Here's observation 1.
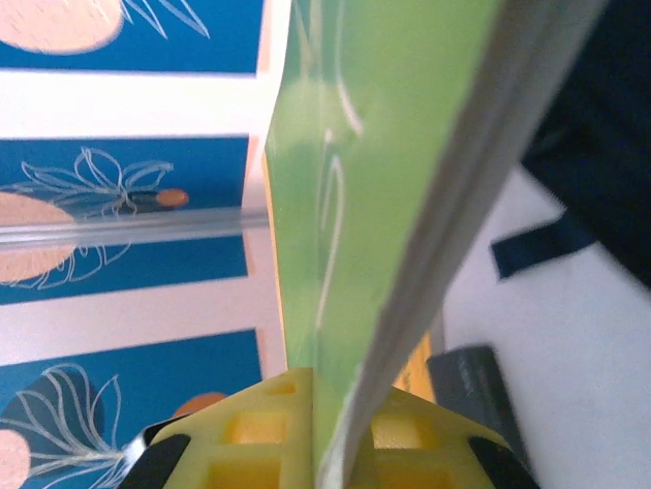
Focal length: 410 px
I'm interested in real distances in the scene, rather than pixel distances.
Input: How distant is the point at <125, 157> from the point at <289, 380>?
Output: ~0.645 meters
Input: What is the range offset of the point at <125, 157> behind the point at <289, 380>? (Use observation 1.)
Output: ~0.543 meters
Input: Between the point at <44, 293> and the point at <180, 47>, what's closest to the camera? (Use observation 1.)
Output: the point at <180, 47>
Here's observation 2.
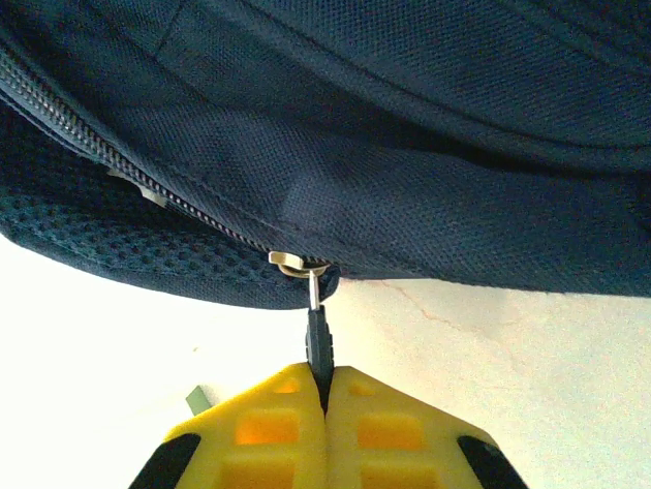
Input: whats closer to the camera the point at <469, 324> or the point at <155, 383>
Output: the point at <469, 324>
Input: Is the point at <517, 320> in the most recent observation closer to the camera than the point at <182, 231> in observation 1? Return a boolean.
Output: true
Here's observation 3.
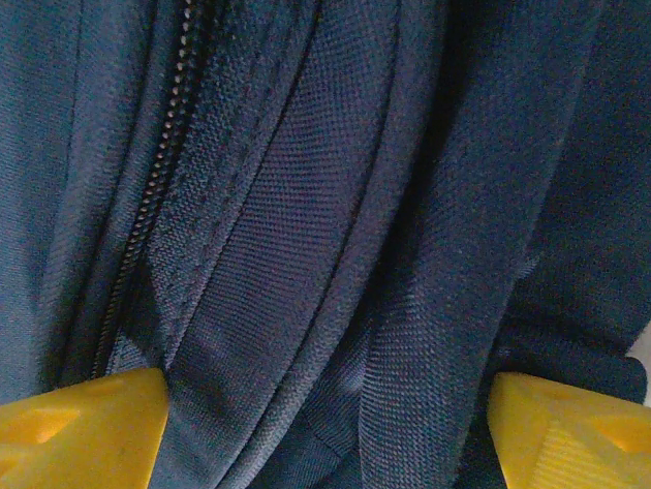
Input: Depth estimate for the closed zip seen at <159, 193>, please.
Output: ~0.082 meters
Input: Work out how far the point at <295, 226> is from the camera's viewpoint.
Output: ~0.076 meters
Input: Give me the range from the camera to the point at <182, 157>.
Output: ~0.079 meters
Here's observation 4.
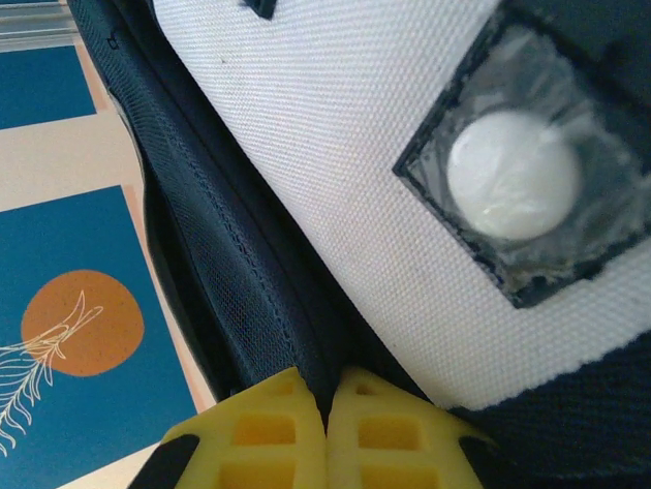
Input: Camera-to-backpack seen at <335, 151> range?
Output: ~0.067 meters
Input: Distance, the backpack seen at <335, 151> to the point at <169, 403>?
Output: ~0.707 meters
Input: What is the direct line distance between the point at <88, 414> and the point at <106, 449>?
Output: ~0.066 meters
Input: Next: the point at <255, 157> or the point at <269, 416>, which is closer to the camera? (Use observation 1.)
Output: the point at <269, 416>
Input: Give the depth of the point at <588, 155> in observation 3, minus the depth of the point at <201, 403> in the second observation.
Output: -0.072 meters
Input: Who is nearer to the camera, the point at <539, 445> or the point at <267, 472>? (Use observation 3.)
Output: the point at <539, 445>
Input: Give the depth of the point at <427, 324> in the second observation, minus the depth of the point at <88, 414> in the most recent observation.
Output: -0.482 meters
